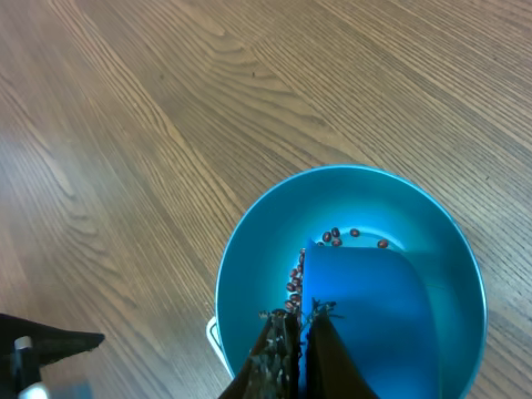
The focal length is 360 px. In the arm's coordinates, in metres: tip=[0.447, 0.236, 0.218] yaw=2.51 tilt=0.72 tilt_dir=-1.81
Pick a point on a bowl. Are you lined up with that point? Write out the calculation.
Bowl: at (347, 197)
Spot straight below the gripper: (393, 296)
Gap right in the image ≈ -0.023 m
Gap up in the image ≈ 0.072 m
Image right, in the arm's axes = (cos(yaw), sin(yaw)) = (cos(2.51), sin(2.51)) = (-0.807, 0.590)
Image up, in the arm's axes = (-sin(yaw), cos(yaw)) = (-0.590, -0.807)
Move = gap right × image right + gap up × image up = -0.023 × (-0.807, 0.590) + 0.072 × (-0.590, -0.807) = (-0.024, -0.072) m
New position = tip + move = (0.447, 0.236) + (-0.024, -0.072) = (0.423, 0.164) m
Distance to move = √((-0.024)² + (-0.072)²) = 0.076 m
Lined up (within 0.02 m)? 0.076 ≥ 0.02, so no
